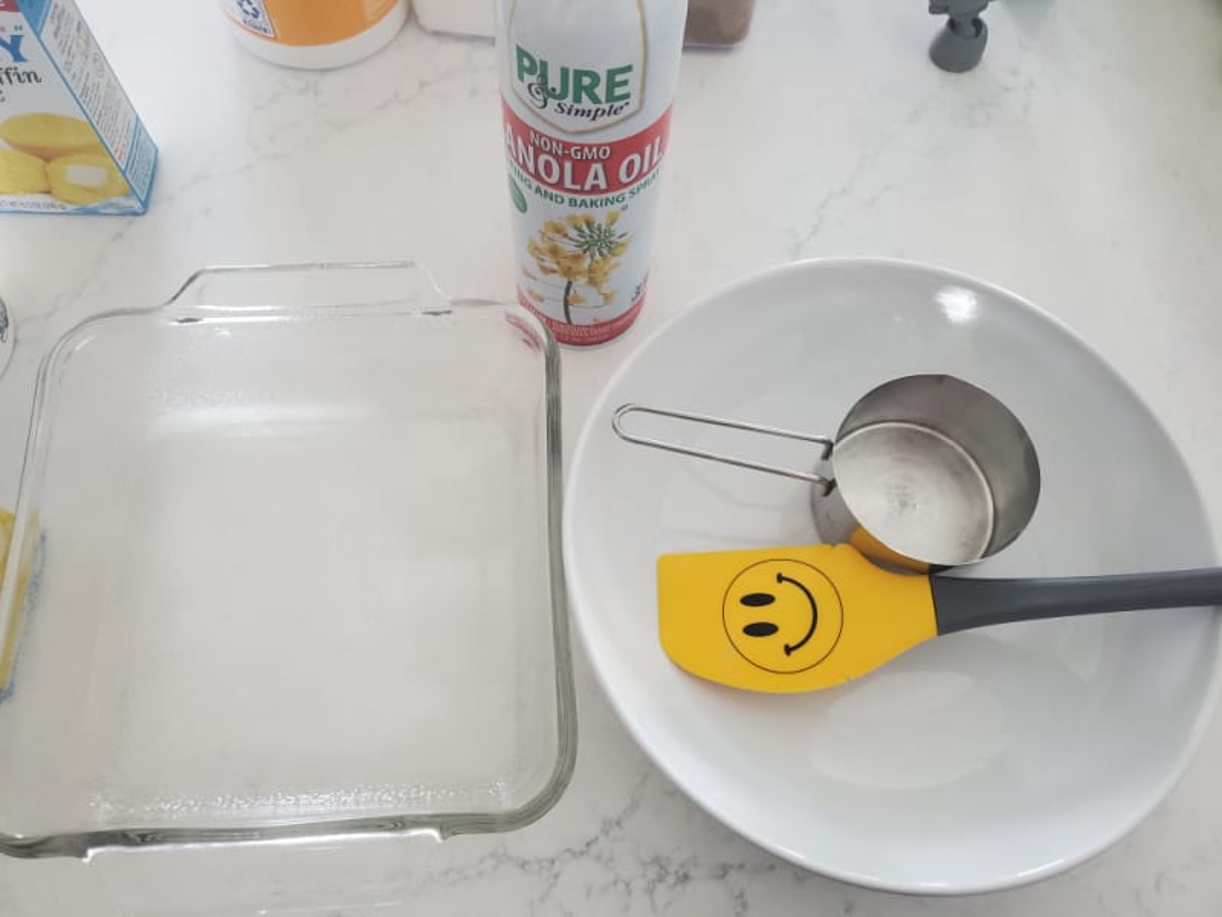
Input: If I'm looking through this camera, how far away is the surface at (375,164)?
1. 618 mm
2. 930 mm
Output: 1
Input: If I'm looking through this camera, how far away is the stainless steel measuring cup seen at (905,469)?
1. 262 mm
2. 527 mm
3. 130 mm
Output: 2
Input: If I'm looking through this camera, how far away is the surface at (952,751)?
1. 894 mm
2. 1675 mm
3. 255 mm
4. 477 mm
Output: 4
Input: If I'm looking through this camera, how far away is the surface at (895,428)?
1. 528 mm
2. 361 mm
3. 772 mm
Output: 1
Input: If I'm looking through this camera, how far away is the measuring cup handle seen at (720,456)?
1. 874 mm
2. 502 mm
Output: 2
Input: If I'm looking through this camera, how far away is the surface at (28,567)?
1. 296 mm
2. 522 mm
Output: 2
